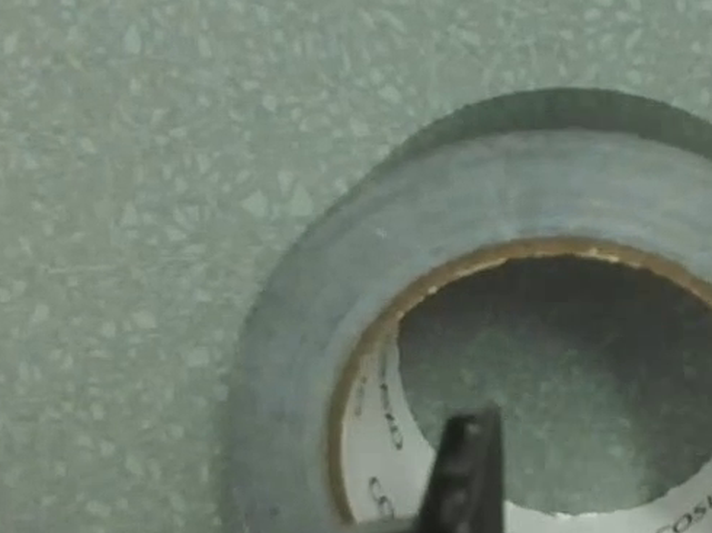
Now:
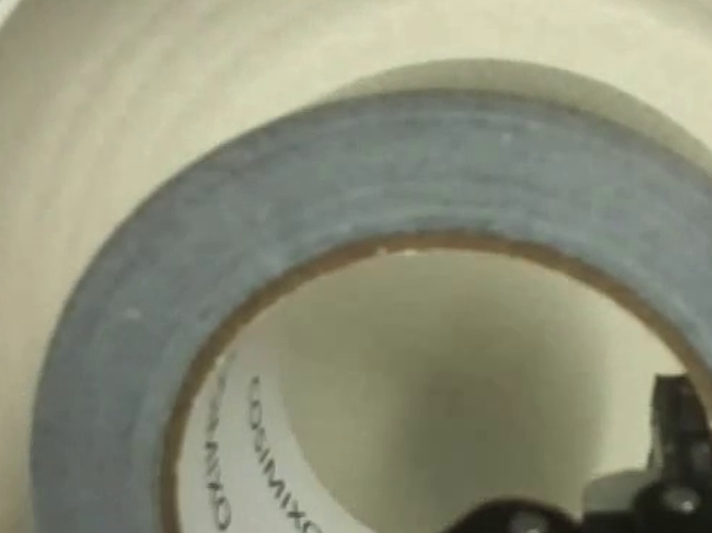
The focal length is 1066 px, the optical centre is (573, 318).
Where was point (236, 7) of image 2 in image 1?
out of view
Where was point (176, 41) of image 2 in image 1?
out of view
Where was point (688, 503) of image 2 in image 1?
on the gripper
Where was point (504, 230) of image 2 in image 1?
moved
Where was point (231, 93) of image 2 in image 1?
out of view
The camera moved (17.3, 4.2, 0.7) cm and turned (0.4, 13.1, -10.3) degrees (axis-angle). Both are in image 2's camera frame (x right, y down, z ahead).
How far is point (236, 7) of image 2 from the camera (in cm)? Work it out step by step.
Match in image 1: out of view, so can't triangulate
Estimated depth: about 21.9 cm
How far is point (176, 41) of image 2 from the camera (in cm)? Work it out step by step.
Match in image 1: out of view, so can't triangulate
Estimated depth: about 21.8 cm
